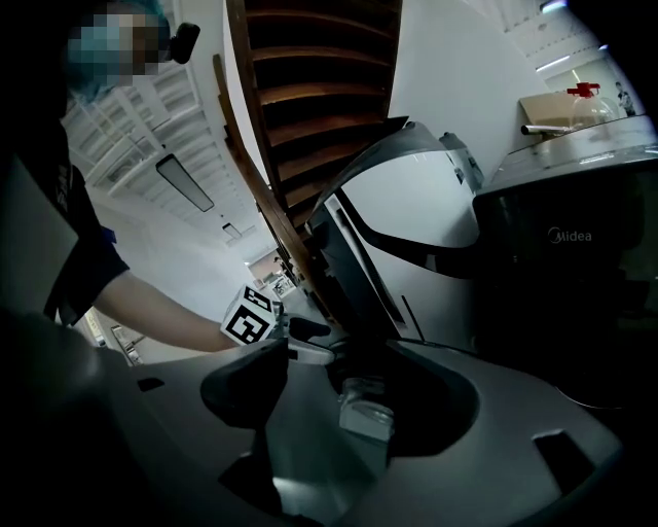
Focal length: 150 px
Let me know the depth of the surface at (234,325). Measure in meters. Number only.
0.20
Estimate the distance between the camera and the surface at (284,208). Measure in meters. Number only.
1.33
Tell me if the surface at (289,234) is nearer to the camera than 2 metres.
yes
